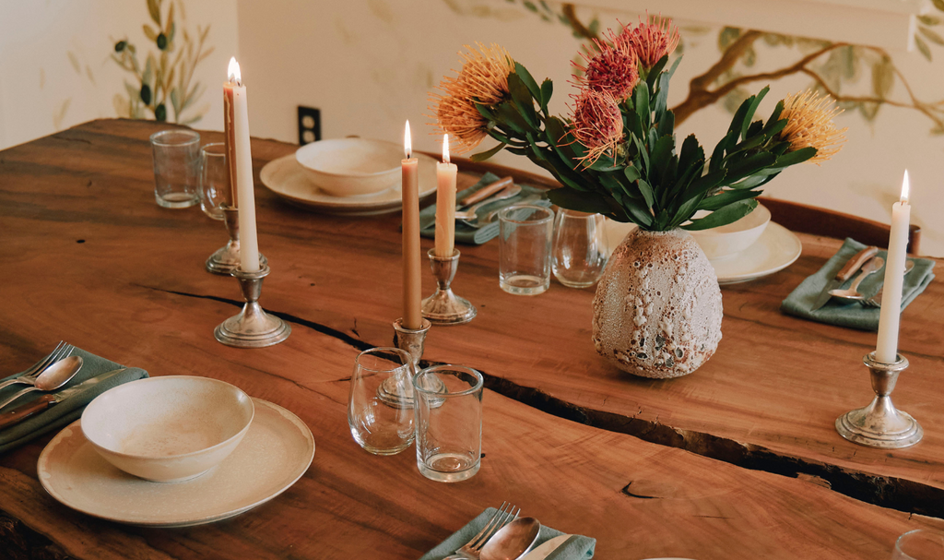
[request] Need the closer of the speckled stone vase at (657, 305) and pixel (590, 247) to the camera.
[reply] The speckled stone vase at (657, 305).
[request] Of the two, the beige ceramic bowl at (168, 425) and the folded cloth napkin at (867, 289), which is closest to the camera?
[reply] The beige ceramic bowl.
[request] The tan taper candle at (411, 238) — depth?
[reply] Around 1.34 metres.
[request] depth check: the flower arrangement vs pixel (153, 299), which is farther
[reply] Pixel (153, 299).
[request] the camera and the beige dinner plate at (188, 498) less than 1.8 metres apart?
[reply] Yes.
[request] Relative to pixel (285, 442), how far back does pixel (782, 246) sit?
[reply] Around 0.50 metres.
[request] What distance separates the beige dinner plate at (188, 498) from the beige ceramic bowl at (168, 425)?
[reply] Around 0.11 metres.
